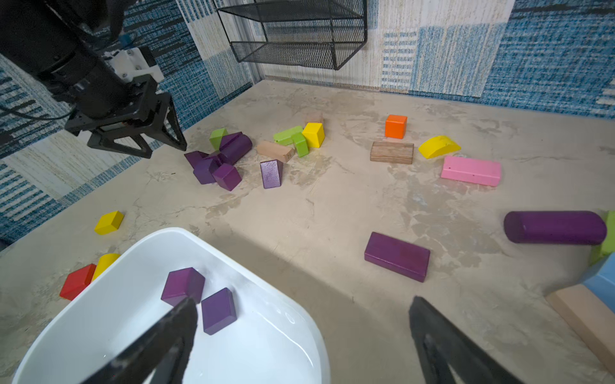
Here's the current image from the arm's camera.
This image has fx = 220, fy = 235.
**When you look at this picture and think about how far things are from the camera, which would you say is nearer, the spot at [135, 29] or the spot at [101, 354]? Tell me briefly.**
The spot at [101, 354] is closer to the camera.

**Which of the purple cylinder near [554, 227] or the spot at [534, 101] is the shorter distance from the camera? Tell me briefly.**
The purple cylinder near [554, 227] is in front.

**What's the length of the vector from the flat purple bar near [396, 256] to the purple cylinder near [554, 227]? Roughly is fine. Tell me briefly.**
Estimated: 141 mm.

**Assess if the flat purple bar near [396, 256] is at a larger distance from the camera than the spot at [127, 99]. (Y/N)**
N

